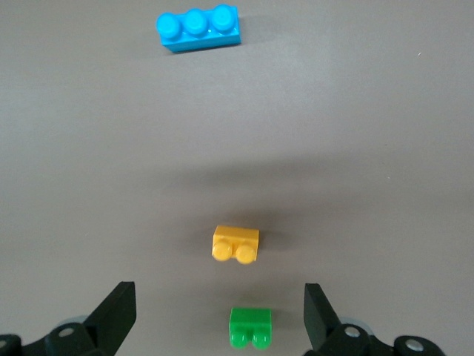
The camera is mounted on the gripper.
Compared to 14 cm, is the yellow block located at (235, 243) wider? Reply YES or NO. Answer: NO
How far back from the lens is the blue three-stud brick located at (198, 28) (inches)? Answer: roughly 12.9 in
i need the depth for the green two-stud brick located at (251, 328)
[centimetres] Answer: roughly 42.1 cm
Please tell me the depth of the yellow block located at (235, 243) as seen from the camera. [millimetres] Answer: roughly 393 mm
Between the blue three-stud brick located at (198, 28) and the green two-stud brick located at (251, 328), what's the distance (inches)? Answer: roughly 16.0 in
